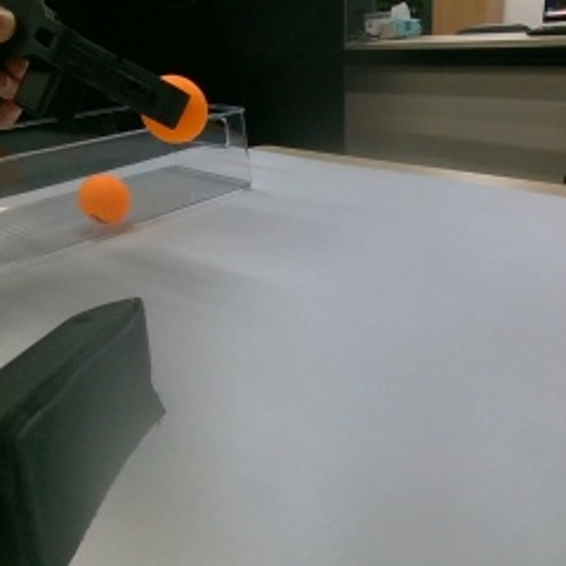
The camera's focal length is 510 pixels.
Operator: Before the grasp: does the orange table tennis ball at (x=104, y=194) fit within a 2.9 in grip aperture?
Robot: Yes
